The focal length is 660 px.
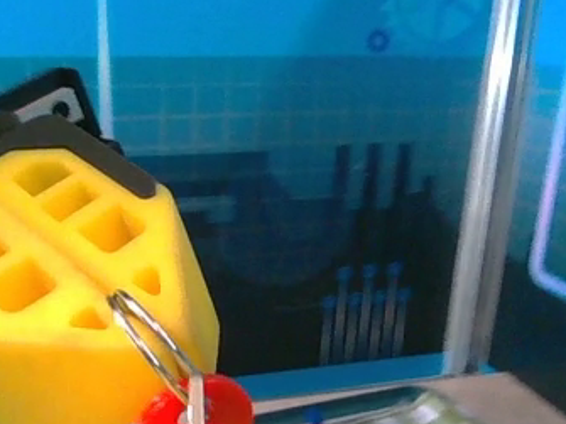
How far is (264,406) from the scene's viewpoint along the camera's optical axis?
2.624ft

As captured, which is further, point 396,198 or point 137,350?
point 396,198

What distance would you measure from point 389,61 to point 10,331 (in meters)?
0.78

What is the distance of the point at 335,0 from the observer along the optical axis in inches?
30.84

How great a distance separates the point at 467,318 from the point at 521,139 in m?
0.25

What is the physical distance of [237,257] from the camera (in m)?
0.83

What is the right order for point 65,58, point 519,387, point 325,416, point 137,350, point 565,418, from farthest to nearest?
point 519,387
point 565,418
point 325,416
point 65,58
point 137,350

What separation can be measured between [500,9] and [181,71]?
406 millimetres

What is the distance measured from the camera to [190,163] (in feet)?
2.53

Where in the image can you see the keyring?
[223,404]

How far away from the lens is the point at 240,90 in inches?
30.31

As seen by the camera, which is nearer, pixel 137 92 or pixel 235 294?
pixel 137 92

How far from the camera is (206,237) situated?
0.81m

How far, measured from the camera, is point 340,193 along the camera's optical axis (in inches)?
33.69

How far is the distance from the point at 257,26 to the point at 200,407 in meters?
0.71

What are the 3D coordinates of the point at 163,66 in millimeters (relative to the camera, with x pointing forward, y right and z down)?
(729, -134, -162)

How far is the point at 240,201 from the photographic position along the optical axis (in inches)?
31.82

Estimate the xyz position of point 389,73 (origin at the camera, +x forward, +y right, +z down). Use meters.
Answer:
(0.834, 0.127, -0.169)
